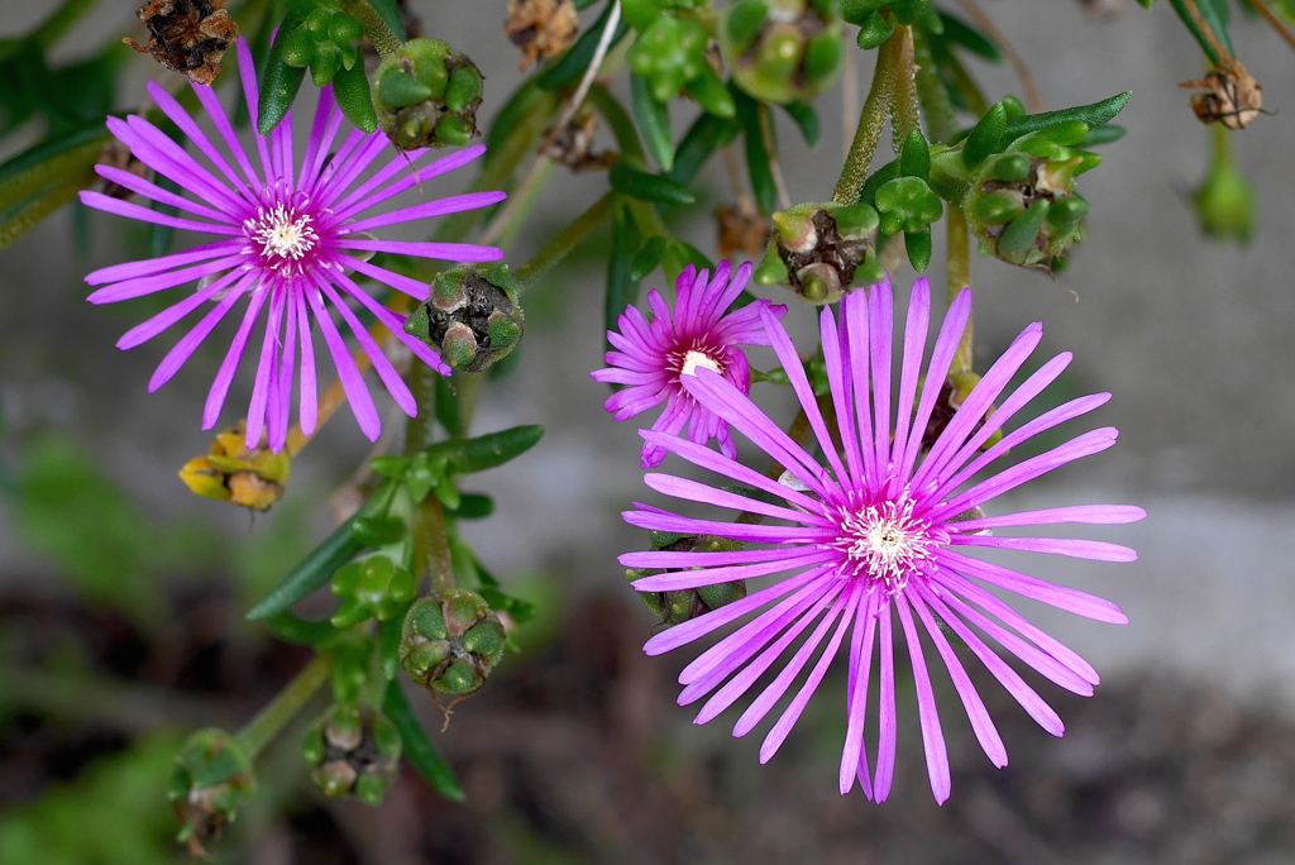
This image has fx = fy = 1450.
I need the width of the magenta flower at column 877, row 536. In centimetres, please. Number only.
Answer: 4.6
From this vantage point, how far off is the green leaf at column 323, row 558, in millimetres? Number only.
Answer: 147
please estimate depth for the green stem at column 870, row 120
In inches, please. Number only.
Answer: 5.0
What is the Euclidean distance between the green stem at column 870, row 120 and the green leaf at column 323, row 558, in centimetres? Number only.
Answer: 6.9
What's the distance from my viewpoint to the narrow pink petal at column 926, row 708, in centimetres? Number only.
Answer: 13.1
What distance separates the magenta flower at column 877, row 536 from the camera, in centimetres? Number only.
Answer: 13.3
